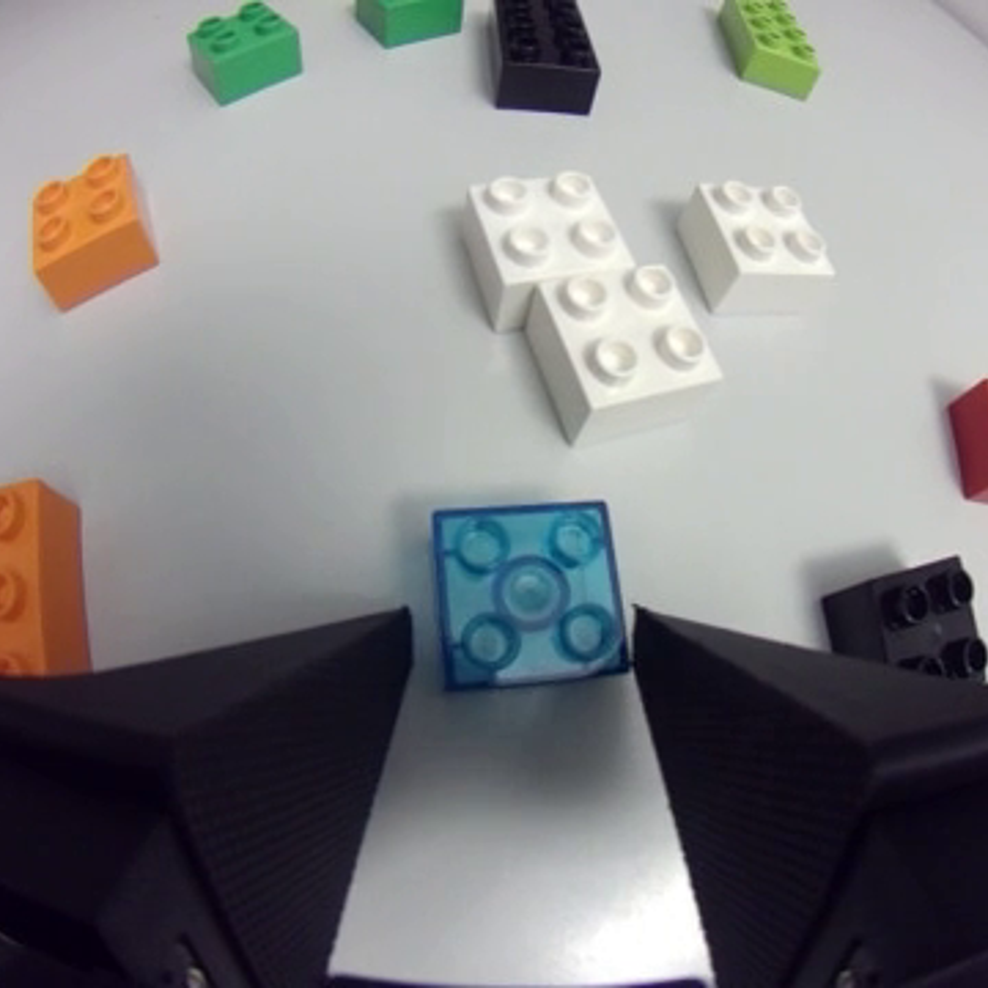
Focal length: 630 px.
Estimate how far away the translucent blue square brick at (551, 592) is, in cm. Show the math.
Actual span ≈ 3.0 cm
Endpoints: (440, 601), (615, 587)
Apparent span = √((615 − 440)² + (601 − 587)²) = 176 px
Depth = focal length × actual span ÷ apparent span = 630 × 3.0 ÷ 176 = 10.7 cm
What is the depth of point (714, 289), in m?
0.152
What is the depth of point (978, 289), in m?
0.189
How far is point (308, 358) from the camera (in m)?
0.134
